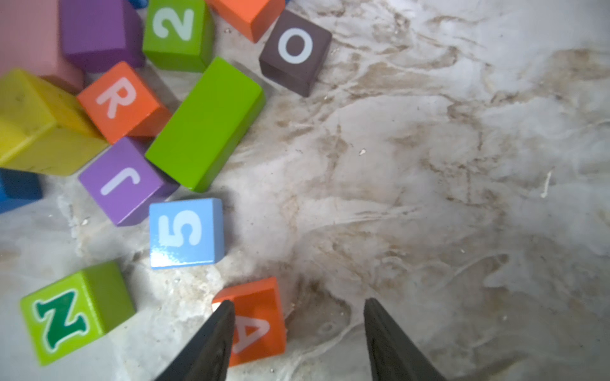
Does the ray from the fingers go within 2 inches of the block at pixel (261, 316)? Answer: yes
